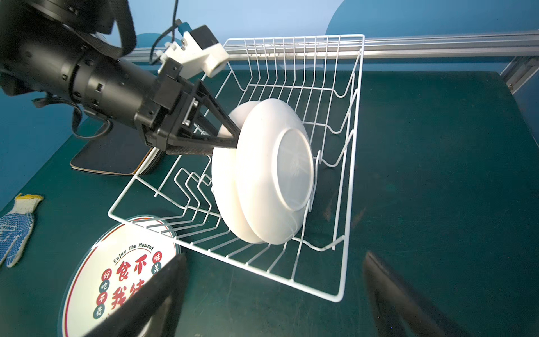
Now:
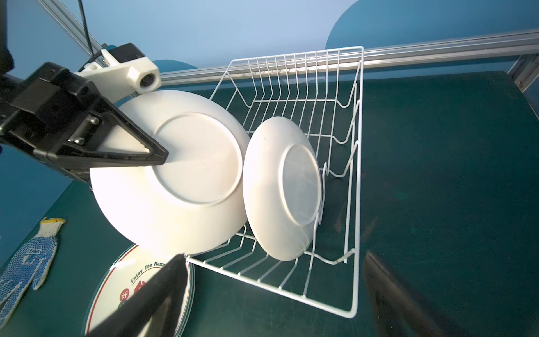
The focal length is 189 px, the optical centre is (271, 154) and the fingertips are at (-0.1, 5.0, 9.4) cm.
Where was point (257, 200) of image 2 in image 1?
[250, 181]
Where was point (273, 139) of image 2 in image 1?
[269, 120]
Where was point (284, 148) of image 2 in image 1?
[280, 131]
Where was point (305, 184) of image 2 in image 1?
[298, 170]
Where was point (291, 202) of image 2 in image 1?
[284, 187]
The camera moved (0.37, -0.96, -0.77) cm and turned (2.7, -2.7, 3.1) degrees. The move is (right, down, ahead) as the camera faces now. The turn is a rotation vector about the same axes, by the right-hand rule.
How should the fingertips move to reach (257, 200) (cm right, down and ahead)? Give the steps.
In image 1: (250, 181)
Lens distortion: small
Corrected for the turn = (250, 181) rotated by (-2.7, 2.7, -3.1) degrees = (261, 191)
Parallax in y = 191 − 200 = -9 px, too small to triangulate
Depth ≈ 21.7 cm
Right of the camera ≈ -1.6 cm
Down from the camera ≈ 4.9 cm
Offset = (right, down, depth) − fingertips = (-1.6, 4.9, 21.7) − (-0.1, 5.0, 9.4) = (-1.5, -0.1, 12.3) cm
Is that point where the fingertips would close? no
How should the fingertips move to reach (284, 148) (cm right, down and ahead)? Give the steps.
In image 1: (280, 131)
Lens distortion: small
Corrected for the turn = (280, 131) rotated by (-2.7, 2.7, -3.1) degrees = (288, 139)
Parallax in y = 139 − 148 = -9 px, too small to triangulate
Depth ≈ 25.5 cm
Right of the camera = (x − centre x) × depth / focal length = (284 − 271) × 25.5 / 189 = 1.8 cm
Down from the camera = (y − centre y) × depth / focal length = (148 − 154) × 25.5 / 189 = -0.8 cm
Offset = (right, down, depth) − fingertips = (1.8, -0.8, 25.5) − (-0.1, 5.0, 9.4) = (1.9, -5.8, 16.1) cm
Is that point where the fingertips would close? no
